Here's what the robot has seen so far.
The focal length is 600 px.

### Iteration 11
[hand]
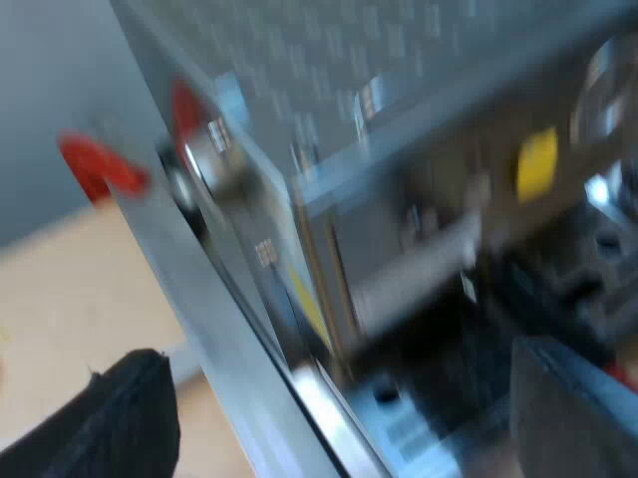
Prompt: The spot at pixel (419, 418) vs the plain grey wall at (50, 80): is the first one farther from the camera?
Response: No.

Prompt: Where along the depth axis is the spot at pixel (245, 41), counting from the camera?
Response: Roughly 25.9 cm.


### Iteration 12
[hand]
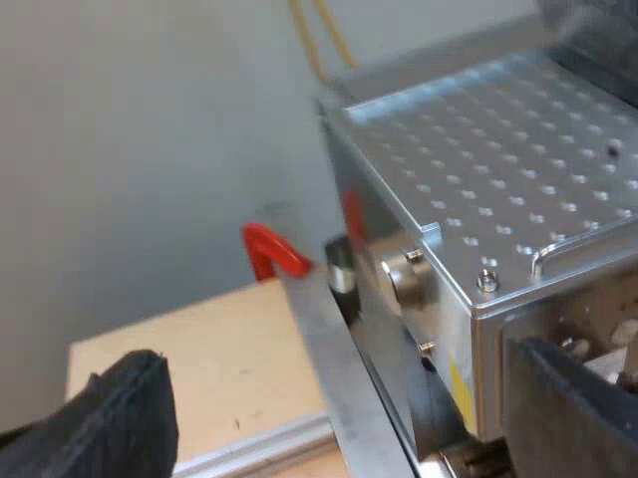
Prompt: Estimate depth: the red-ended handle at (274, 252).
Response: Roughly 74.0 cm.

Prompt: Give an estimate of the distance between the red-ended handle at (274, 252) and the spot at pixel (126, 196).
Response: Roughly 32.0 cm.

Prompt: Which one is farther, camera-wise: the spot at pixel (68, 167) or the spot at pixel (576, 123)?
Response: The spot at pixel (68, 167).

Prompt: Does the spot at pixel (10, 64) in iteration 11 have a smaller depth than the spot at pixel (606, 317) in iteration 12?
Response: No.

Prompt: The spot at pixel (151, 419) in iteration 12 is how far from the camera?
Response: Roughly 10.5 cm.

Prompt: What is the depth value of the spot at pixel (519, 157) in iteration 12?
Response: Roughly 34.6 cm.

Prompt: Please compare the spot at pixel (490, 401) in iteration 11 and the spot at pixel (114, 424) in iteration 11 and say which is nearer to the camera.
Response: The spot at pixel (114, 424) in iteration 11.

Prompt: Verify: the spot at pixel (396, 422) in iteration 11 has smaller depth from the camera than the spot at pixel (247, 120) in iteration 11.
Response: No.

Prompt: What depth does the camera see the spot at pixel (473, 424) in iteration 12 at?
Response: Roughly 32.4 cm.

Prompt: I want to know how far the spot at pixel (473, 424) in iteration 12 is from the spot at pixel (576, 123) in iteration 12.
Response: Roughly 18.8 cm.

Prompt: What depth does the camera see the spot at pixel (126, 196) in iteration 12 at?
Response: Roughly 93.0 cm.

